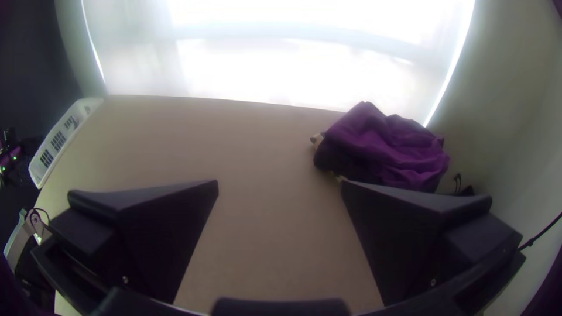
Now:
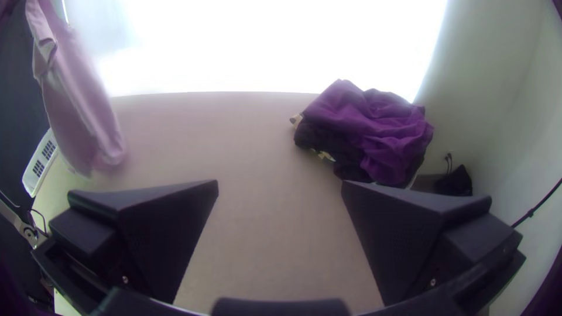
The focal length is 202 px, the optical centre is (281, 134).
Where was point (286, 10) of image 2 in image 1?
[312, 21]
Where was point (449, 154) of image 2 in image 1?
[458, 174]
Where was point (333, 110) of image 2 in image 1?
[355, 134]
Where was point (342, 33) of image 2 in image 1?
[367, 50]
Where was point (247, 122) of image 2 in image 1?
[266, 136]
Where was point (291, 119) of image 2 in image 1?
[311, 138]
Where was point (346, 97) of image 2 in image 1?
[368, 122]
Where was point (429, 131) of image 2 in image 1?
[446, 163]
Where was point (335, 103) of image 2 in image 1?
[357, 128]
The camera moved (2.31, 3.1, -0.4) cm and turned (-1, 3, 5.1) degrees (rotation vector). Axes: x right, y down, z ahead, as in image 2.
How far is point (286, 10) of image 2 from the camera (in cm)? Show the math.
In image 1: (312, 21)
Lens distortion: too large to triangulate
Depth by eye ~ 60.2 cm
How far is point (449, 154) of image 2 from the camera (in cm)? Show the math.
In image 1: (458, 174)
Lens distortion: too large to triangulate
Depth by eye ~ 101.4 cm
